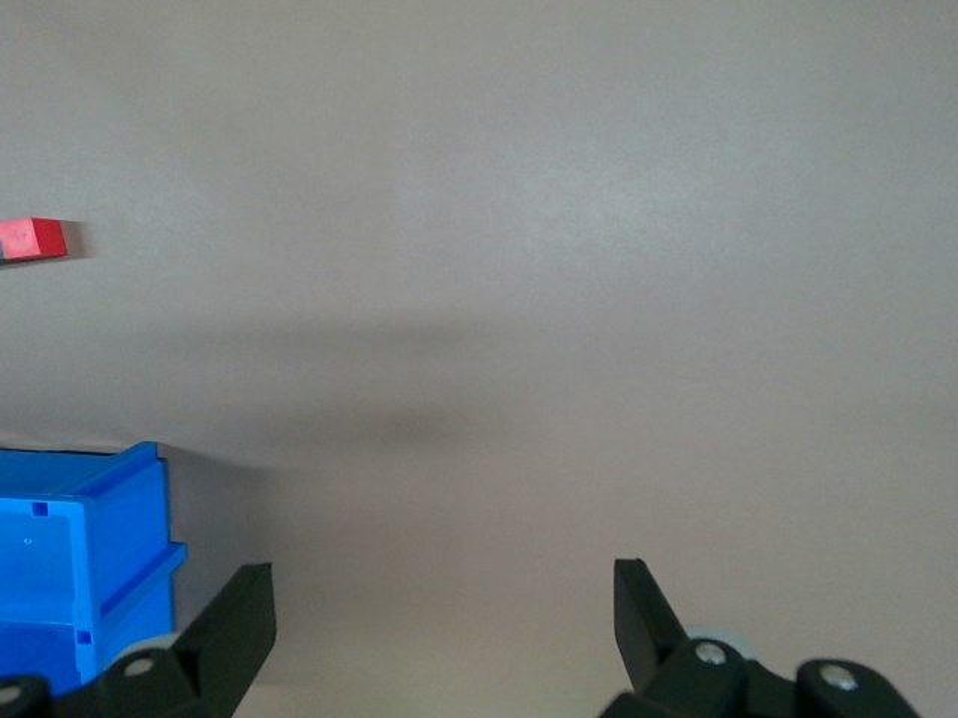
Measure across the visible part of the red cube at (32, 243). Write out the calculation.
Actual size: about 3.9 cm
Opposite edges: (30, 217), (34, 258)
Apparent size = sqrt((34 - 30)^2 + (258 - 217)^2) = 41 px
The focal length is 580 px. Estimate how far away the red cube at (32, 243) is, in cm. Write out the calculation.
Depth = focal length * actual size / apparent size = 580 * 3.9 / 41 = 55.2 cm
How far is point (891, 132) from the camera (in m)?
0.524
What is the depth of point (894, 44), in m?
0.511
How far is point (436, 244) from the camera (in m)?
0.563
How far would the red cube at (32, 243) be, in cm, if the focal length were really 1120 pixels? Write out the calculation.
Depth = focal length * actual size / apparent size = 1120 * 3.9 / 41 = 106.5 cm
